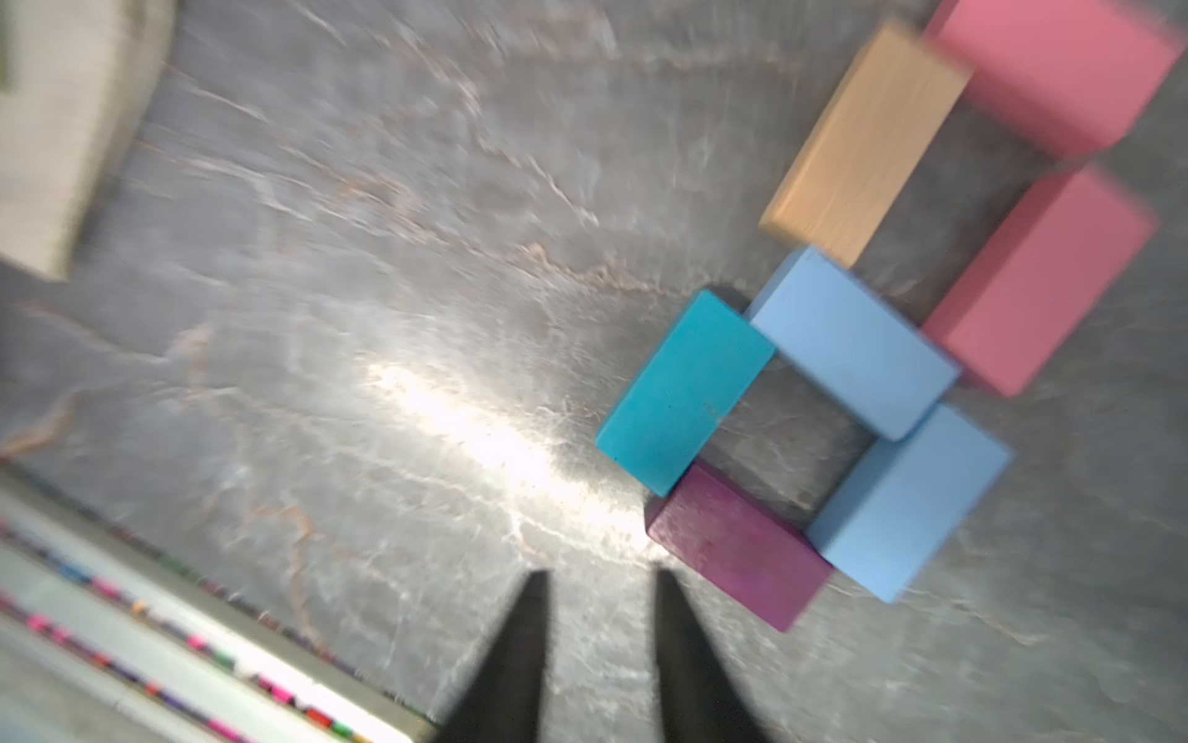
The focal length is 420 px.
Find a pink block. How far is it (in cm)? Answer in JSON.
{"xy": [1055, 72], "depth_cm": 11.9}
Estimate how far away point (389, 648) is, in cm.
16.9
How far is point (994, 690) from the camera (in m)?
0.157
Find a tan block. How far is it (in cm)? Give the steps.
Pixel: (865, 140)
Edge pixels: (819, 117), (910, 174)
Apparent size = sqrt((910 - 819)^2 + (174 - 117)^2) = 107 px
Physical size ≈ 3.2 cm
Depth = focal length * physical size / apparent size = 420 * 3.2 / 107 = 12.6 cm
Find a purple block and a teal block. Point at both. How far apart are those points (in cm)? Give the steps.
Purple block: at (738, 546), depth ≈ 14.2 cm
Teal block: at (685, 391), depth ≈ 13.5 cm
Offset in the image plane ≈ 5.3 cm
Depth offset = 14.2 - 13.5 = 0.7 cm
Straight-line distance = sqrt(offset in the image plane^2 + depth offset^2) = sqrt(5.3^2 + 0.7^2) = 5.3 cm
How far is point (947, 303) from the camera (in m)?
0.139
